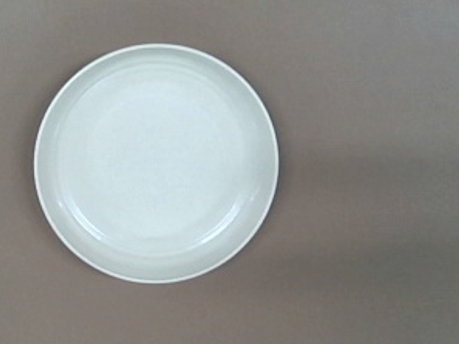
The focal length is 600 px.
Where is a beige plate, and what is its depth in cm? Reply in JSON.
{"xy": [157, 164], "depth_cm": 50.6}
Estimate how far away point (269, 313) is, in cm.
55.0
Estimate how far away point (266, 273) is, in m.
0.539
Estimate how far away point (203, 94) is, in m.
0.488
